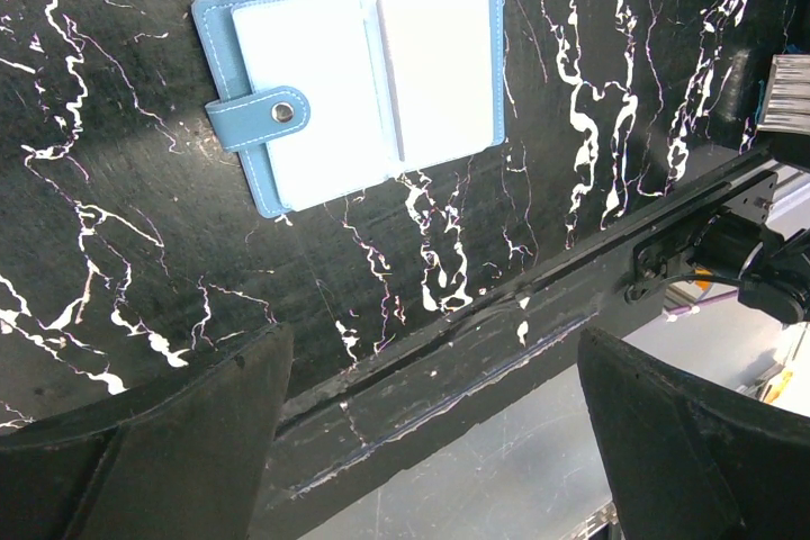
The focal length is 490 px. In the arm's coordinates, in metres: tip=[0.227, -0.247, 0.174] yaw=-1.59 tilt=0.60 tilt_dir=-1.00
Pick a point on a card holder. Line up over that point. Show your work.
Card holder: at (358, 81)
Where the gripper would land: (302, 183)
Offset right in the picture ~ 0.035 m
Offset up in the picture ~ 0.047 m
Picture right, in the arm's axes = (cos(yaw), sin(yaw)) = (cos(-1.59), sin(-1.59)) = (-0.019, -1.000)
Picture up, in the arm's axes = (-sin(yaw), cos(yaw)) = (1.000, -0.019)
Move = offset right * picture right + offset up * picture up = 0.035 * (-0.019, -1.000) + 0.047 * (1.000, -0.019) = (0.046, -0.036) m
Goal = tip + move = (0.227, -0.247) + (0.046, -0.036) = (0.273, -0.283) m
Distance to move = sqrt(0.046**2 + (-0.036)**2) = 0.058 m
Lined up before the move (within 0.02 m)? 0.058 >= 0.02, so no
